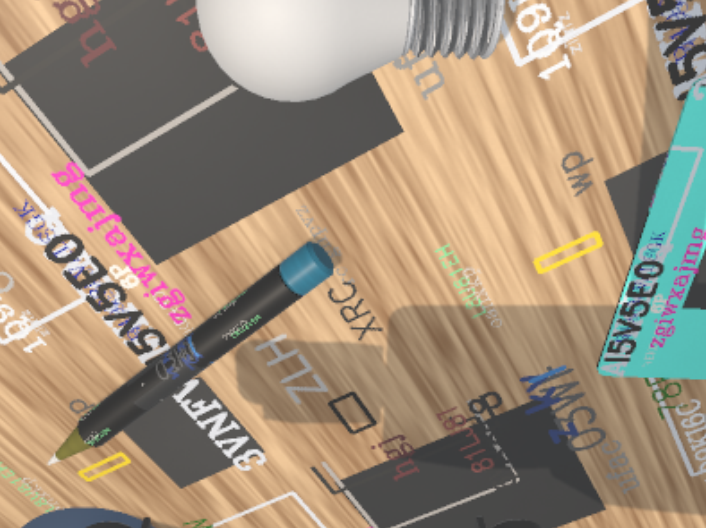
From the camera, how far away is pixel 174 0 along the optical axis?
0.434 ft

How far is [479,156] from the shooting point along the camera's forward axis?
0.154 m

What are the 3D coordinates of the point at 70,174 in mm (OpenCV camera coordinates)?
(-67, -21, 150)

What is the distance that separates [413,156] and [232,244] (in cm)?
5.0

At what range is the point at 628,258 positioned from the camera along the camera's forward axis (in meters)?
0.171

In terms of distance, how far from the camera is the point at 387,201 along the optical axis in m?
0.159

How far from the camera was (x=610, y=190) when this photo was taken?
16.1 cm

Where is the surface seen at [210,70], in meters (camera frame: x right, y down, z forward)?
(-0.032, -0.043, 0.140)

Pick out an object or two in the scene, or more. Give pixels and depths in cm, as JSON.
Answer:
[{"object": "bulb", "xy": [332, 4], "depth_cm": 10.4}, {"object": "pen", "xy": [201, 348], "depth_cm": 16.6}]

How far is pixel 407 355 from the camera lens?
0.184 m

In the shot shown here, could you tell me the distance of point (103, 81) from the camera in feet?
0.458

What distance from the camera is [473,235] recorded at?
6.50 inches
